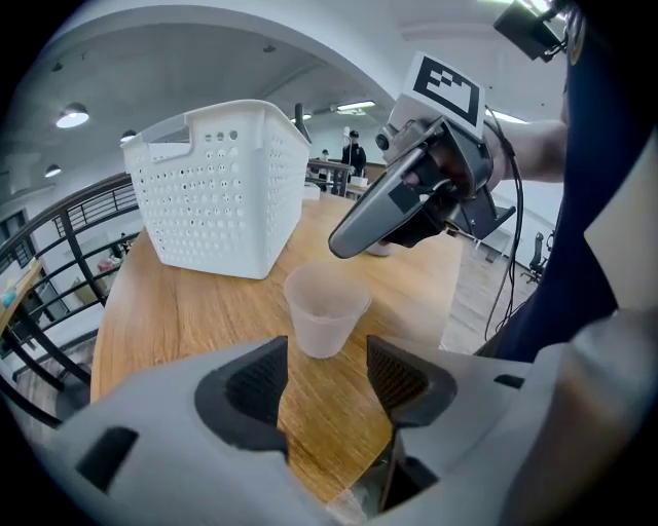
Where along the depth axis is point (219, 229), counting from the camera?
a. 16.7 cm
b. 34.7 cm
a. 16.7 cm
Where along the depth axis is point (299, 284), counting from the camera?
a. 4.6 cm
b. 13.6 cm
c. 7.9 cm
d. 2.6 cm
b. 13.6 cm
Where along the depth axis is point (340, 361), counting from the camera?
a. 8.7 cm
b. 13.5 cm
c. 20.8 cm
b. 13.5 cm
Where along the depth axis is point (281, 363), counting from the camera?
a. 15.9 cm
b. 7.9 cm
b. 7.9 cm
